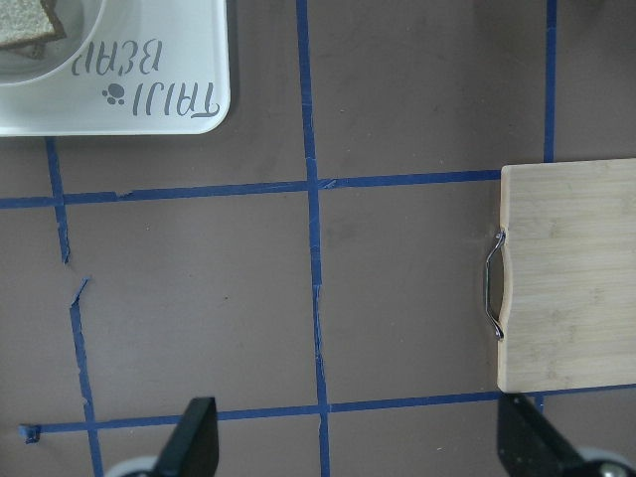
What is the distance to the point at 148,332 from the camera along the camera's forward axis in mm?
470

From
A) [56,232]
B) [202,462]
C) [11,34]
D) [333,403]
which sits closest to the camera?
[202,462]

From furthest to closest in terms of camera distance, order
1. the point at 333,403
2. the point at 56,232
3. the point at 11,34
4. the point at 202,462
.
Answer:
the point at 333,403, the point at 56,232, the point at 11,34, the point at 202,462

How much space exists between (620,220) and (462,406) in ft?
0.826

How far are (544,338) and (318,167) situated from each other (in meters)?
0.291

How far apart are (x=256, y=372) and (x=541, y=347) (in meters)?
0.297

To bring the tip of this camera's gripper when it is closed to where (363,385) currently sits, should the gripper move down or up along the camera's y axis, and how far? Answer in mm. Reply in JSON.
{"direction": "down", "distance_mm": 99}

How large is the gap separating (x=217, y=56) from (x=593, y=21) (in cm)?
36.0

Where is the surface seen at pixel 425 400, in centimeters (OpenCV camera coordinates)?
(11.4, 17.6, 49.9)

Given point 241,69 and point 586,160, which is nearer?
point 241,69

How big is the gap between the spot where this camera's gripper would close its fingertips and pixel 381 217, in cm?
31.7

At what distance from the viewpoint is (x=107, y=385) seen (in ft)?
1.568

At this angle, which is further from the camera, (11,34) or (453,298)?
(453,298)

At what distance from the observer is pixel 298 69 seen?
43.5cm

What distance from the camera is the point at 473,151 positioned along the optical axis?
456mm

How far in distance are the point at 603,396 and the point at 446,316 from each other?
0.666 feet

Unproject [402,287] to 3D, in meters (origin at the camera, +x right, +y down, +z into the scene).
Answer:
(0.085, 0.051, 0.476)

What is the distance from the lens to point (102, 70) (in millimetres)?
425

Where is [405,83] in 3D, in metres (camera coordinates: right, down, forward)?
(0.082, -0.148, 0.442)

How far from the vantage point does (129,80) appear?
42.8 cm

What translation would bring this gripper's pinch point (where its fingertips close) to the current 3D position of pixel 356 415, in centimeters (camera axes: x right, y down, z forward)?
(2.7, 13.4, 33.9)

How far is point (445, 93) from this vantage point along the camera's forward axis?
1.461 feet

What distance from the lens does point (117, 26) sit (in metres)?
0.419

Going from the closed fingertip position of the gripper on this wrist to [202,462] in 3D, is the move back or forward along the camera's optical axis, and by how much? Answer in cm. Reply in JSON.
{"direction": "back", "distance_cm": 3.2}

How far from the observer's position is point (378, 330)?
1.585 ft

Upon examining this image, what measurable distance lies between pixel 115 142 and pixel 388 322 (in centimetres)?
32.2

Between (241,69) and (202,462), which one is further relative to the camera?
(241,69)
